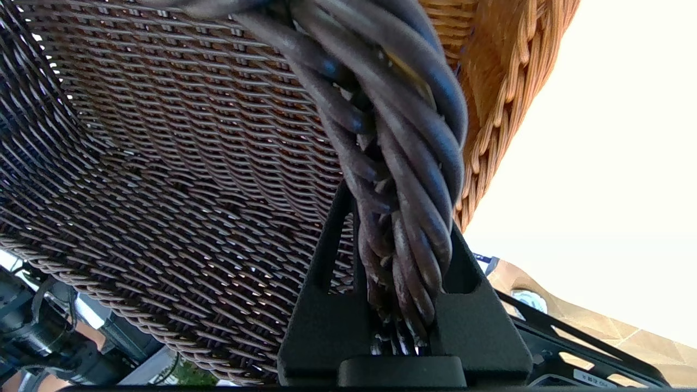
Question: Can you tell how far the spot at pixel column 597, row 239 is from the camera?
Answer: 13 inches

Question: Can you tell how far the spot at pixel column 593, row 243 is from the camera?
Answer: 13 inches

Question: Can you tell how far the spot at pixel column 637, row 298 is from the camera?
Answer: 13 inches

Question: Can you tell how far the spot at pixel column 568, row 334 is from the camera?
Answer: 15 inches

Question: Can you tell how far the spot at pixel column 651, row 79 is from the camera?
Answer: 9 inches

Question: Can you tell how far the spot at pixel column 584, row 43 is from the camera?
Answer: 9 inches

